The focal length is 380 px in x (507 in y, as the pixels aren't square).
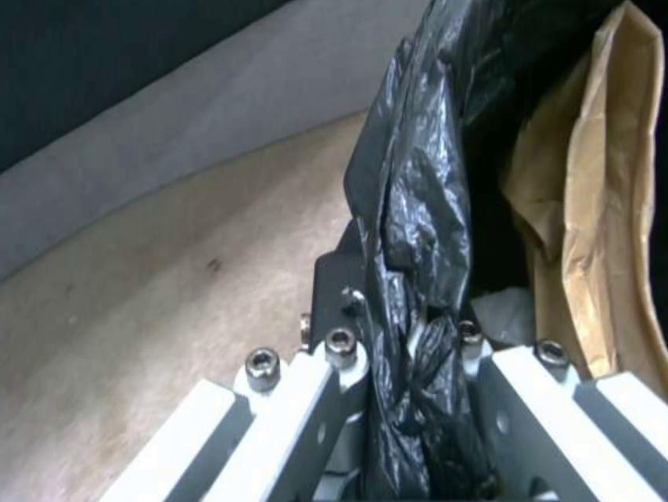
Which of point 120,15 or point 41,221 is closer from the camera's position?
point 120,15

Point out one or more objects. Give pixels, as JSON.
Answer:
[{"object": "folded black bag", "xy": [412, 226]}]

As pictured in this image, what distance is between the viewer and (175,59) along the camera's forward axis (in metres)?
0.376

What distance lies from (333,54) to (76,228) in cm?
40.4

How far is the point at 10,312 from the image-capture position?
47.8 centimetres

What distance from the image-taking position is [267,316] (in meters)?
0.456

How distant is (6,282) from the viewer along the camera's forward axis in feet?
1.639

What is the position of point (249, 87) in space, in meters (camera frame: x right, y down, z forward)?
(-0.112, -0.164, 0.501)

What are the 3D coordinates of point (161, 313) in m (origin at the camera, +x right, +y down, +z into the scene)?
(-0.217, 0.059, 0.468)

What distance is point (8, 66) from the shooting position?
0.299 m

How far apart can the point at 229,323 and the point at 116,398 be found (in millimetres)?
140

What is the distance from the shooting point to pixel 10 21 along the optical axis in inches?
11.12

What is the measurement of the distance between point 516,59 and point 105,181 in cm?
51.4

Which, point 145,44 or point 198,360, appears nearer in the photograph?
point 145,44

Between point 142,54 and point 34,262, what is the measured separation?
323 mm

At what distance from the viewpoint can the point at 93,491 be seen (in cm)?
37.5

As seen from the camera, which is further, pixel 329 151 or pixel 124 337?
pixel 329 151

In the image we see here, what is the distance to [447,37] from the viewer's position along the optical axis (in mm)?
114
